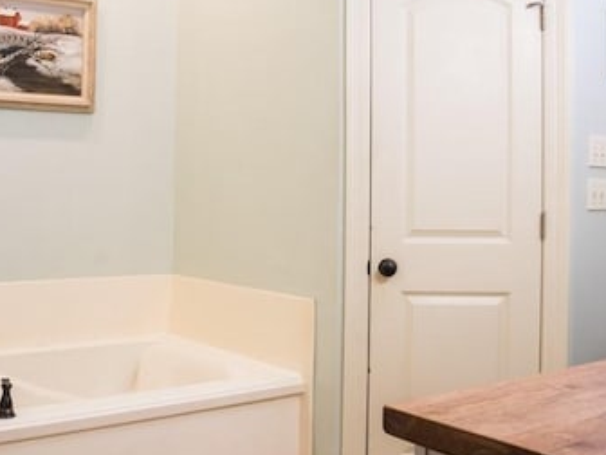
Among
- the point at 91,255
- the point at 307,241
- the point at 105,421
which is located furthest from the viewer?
the point at 91,255

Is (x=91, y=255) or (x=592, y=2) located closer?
(x=592, y=2)

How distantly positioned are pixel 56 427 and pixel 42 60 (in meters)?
1.59

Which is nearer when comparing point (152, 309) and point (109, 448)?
point (109, 448)

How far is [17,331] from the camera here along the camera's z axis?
10.5 feet

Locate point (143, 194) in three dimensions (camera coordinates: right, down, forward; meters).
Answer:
(-0.74, -0.15, 3.57)

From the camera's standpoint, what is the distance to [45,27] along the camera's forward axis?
10.5ft

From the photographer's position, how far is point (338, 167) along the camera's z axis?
110 inches

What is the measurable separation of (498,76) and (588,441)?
2.07 m

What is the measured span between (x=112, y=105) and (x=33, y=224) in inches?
25.2

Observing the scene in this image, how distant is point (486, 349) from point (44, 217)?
6.12 ft

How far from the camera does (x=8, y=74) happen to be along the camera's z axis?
123 inches

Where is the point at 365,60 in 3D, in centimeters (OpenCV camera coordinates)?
(22, -59, 278)

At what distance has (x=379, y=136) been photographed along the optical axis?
2794 millimetres

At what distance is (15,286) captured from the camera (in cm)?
321

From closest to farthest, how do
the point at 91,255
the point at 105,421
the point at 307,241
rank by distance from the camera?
the point at 105,421 → the point at 307,241 → the point at 91,255

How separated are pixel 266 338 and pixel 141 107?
1238 mm

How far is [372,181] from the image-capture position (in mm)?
2801

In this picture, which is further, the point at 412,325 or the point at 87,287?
the point at 87,287

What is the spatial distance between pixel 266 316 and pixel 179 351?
480 millimetres

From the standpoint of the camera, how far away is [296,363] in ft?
9.70

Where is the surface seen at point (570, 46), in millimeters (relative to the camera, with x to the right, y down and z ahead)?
(933, -638, 2796)

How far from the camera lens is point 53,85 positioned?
10.6 ft
